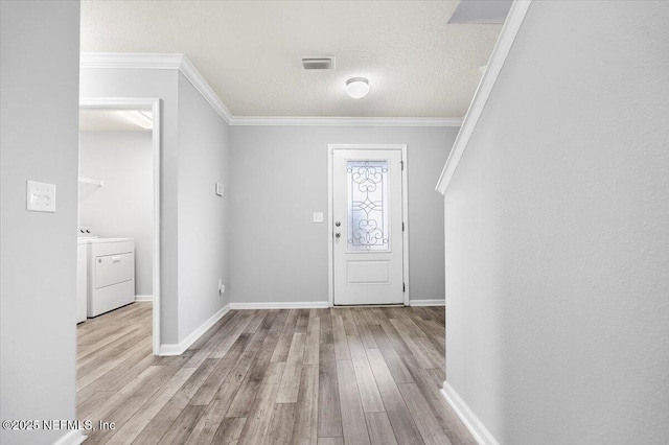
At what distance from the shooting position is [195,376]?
2.29 metres

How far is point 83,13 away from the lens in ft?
7.29

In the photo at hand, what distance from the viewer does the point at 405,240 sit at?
4398 millimetres

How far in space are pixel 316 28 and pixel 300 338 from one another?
2468mm

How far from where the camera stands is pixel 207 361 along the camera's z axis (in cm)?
255

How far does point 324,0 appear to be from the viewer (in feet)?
7.04

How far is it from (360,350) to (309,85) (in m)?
2.45

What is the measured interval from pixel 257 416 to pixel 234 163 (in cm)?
318

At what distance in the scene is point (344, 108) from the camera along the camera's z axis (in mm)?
4004

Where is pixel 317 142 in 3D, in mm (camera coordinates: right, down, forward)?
(-217, -1005, 4379)

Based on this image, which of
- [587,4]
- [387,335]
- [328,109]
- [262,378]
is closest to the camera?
[587,4]

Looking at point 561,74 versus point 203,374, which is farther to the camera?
point 203,374

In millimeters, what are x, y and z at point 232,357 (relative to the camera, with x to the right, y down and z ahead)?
(-765, 1016, 2615)

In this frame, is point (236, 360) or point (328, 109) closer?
point (236, 360)

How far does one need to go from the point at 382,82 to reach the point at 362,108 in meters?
0.74

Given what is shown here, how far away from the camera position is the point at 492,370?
1.45 metres

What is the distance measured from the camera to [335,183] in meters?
4.37

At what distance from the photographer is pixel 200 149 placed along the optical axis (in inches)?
129

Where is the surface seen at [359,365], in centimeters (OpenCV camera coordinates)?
(17, 101, 246)

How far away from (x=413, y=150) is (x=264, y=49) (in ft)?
7.75

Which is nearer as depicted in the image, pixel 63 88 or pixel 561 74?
pixel 561 74

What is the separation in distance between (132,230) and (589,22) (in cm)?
539

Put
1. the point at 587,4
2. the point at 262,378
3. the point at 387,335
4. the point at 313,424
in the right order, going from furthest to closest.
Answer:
the point at 387,335
the point at 262,378
the point at 313,424
the point at 587,4
